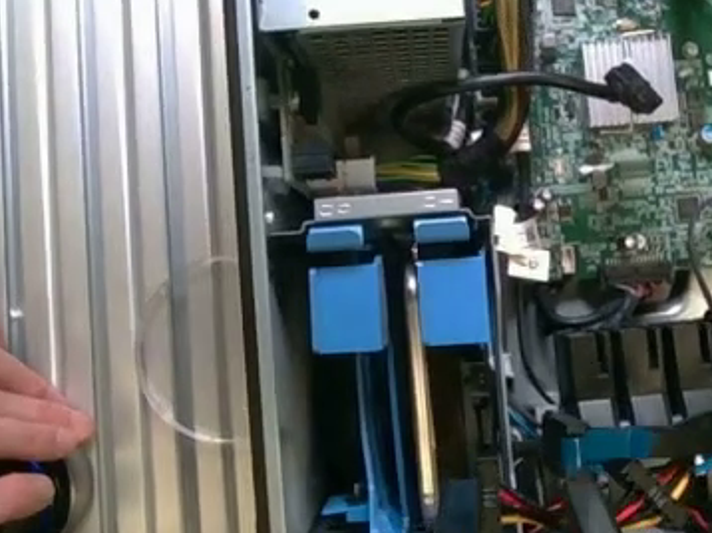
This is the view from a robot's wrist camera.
Can you estimate how far the disk seen at x=428, y=412 is from the dark round knob seen at x=42, y=528? Roughly is fine.
about 23 cm
For this image, determine the depth of the dark round knob seen at x=42, y=528. Roughly is fine.
about 39 cm
Which lies at a shorter distance from the camera: the surface at x=639, y=66 or the surface at x=462, y=243?
the surface at x=462, y=243
which one closer to camera, the surface at x=325, y=279 or the surface at x=450, y=72?
the surface at x=325, y=279
What's the distance from my viewpoint to the disk seen at x=428, y=412? Roughly is fine.
about 25 cm
The surface at x=323, y=48 — depth? Roughly is fine.
about 26 cm
Along the viewing direction, how far away is the surface at x=102, y=468? Roughly is fine.
about 42 cm
